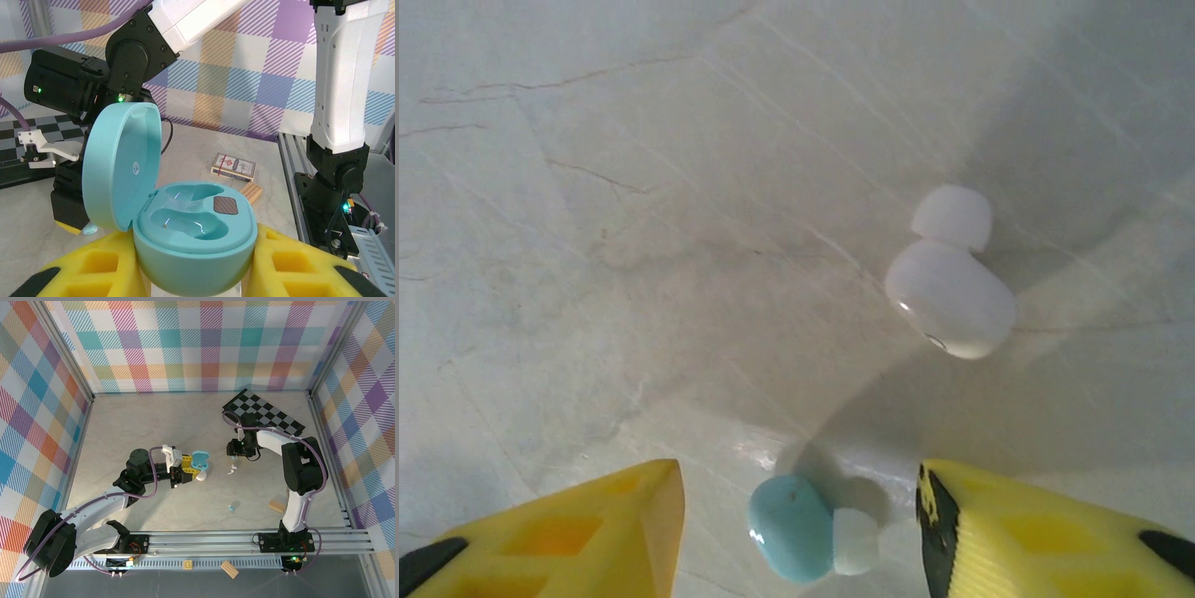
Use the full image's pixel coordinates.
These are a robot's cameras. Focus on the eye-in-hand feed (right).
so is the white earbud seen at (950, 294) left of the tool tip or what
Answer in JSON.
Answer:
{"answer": false}
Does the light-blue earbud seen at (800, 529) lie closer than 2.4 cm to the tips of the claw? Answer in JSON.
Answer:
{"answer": true}
